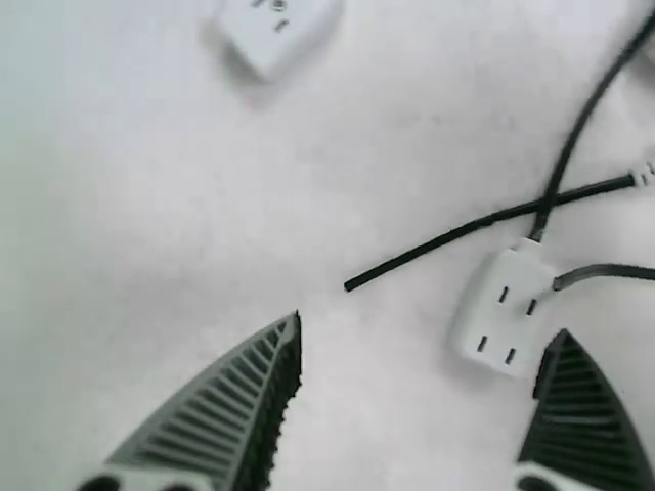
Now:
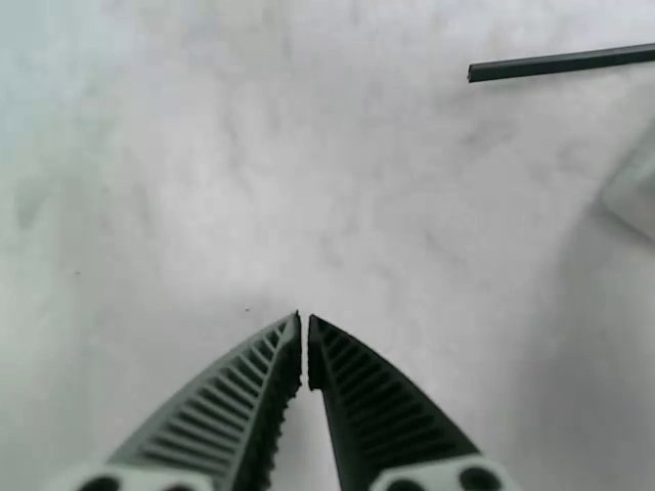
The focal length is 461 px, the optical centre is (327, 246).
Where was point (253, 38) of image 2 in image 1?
[177, 284]
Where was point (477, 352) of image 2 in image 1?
[393, 446]
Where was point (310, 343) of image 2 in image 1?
on the gripper
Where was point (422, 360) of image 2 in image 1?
[363, 461]
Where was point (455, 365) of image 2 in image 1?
[384, 458]
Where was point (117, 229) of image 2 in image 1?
hidden
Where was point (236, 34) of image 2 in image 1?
[165, 284]
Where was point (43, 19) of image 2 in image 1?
[16, 310]
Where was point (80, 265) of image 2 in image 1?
hidden
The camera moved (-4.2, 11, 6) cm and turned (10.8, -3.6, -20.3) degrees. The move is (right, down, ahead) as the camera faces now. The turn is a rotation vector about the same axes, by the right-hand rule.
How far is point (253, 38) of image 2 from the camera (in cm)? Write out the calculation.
Match in image 1: (177, 284)
Lens distortion: small
Corrected for the turn = (177, 284) rotated by (-10.8, 3.6, 20.3) degrees = (186, 320)
Shift in y = 320 - 38 = 282 px
Pixels from centre = 320 - 246 = 74 px
Depth = (focal length · move down - pixels from centre · move ahead) / shift = (461 · 11 - 74 · 6) / 282 = (5071 - 444) / 282 = 4627 / 282 = 16.4 cm
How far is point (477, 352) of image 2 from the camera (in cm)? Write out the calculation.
Match in image 1: (393, 446)
Lens distortion: small
Corrected for the turn = (393, 446) rotated by (-10.8, 3.6, 20.3) degrees = (332, 578)
Shift in y = 578 - 352 = 226 px
Pixels from centre = 578 - 246 = 332 px
Depth = (focal length · move down - pixels from centre · move ahead) / shift = (461 · 11 - 332 · 6) / 226 = (5071 - 1992) / 226 = 3079 / 226 = 13.6 cm
